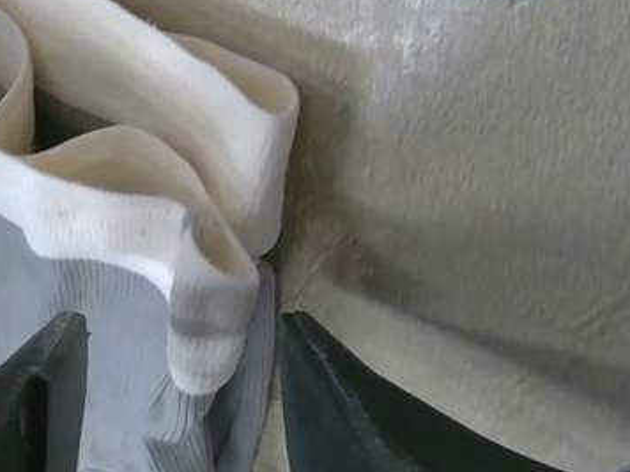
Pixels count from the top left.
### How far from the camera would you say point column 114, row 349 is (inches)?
7.9 inches

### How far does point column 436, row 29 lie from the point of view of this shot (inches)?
4.7 inches

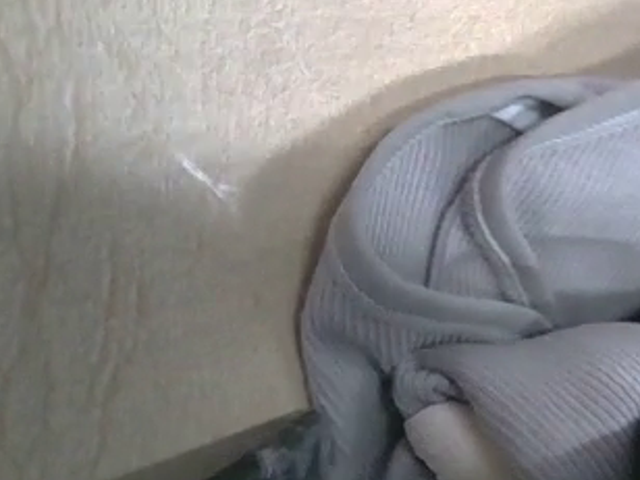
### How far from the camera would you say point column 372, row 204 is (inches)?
5.7 inches

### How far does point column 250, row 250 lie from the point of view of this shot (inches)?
5.4 inches

